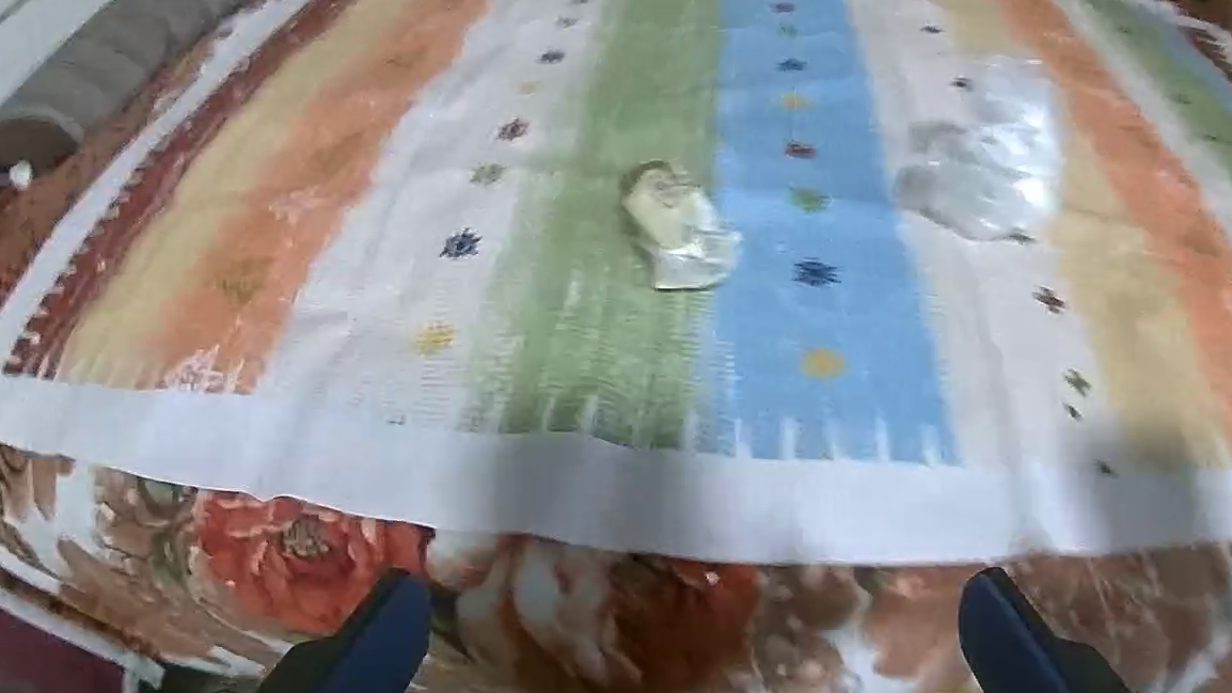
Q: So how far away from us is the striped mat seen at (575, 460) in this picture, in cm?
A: 26.8 cm
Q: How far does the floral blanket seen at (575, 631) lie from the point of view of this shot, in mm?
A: 245 mm
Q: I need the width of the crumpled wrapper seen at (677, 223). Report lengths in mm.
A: 42 mm
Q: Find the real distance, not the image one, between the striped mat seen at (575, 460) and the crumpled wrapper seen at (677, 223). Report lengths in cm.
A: 12.9 cm
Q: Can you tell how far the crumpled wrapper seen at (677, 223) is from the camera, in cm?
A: 31.7 cm
